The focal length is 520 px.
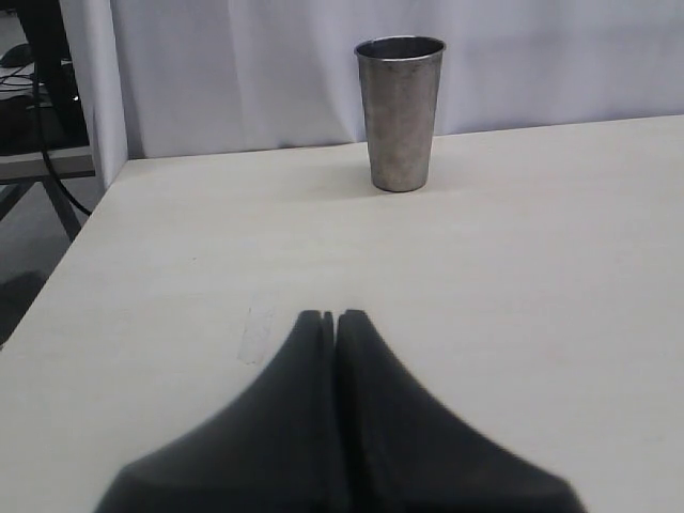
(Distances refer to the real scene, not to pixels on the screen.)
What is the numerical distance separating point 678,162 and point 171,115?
57.1 centimetres

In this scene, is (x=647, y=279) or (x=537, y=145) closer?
(x=647, y=279)

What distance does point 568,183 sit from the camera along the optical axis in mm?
542

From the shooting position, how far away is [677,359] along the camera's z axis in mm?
339

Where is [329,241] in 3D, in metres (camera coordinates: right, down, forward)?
(-0.009, 0.008, 0.484)

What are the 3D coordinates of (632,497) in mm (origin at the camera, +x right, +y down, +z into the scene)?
(147, 133, 266)

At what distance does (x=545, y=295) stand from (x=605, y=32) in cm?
39.6

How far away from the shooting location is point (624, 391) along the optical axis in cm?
32.1

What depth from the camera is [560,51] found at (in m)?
0.64

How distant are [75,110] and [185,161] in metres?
0.20

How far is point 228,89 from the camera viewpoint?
62.7cm

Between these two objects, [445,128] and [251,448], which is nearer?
[251,448]

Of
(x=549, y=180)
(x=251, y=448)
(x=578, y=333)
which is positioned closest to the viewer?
(x=251, y=448)

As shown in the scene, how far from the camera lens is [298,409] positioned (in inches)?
2.91

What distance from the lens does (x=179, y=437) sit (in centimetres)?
31.5

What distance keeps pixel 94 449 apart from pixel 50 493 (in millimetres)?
30

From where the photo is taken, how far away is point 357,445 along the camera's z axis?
0.221 ft

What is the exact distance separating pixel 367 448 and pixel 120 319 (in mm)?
391

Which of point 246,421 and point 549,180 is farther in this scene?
point 549,180

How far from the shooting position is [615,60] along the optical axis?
2.118 feet

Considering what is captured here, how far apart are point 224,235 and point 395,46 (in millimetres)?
260

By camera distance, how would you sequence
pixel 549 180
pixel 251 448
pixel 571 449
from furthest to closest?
1. pixel 549 180
2. pixel 571 449
3. pixel 251 448

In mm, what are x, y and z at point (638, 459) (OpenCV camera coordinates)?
(159, 121, 283)
